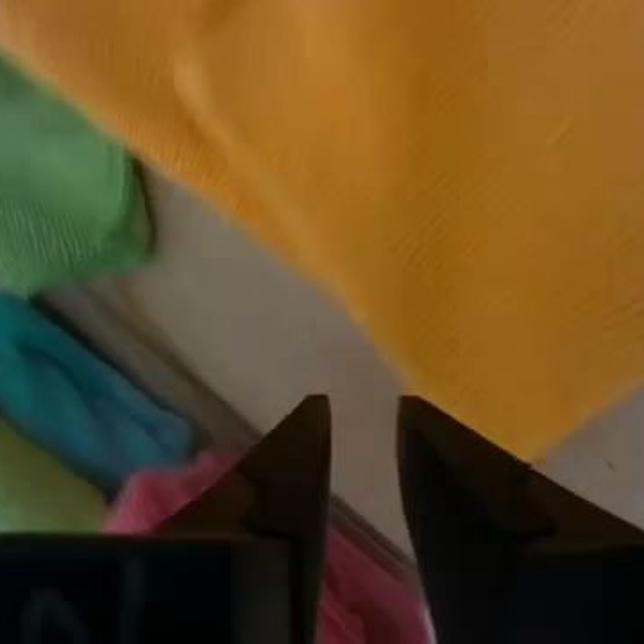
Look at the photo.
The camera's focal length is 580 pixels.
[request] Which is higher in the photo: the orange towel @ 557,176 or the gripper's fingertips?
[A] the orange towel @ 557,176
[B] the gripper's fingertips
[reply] A
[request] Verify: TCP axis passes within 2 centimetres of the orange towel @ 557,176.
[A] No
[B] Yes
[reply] A
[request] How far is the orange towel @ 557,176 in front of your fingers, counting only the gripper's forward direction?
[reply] 1.0 centimetres
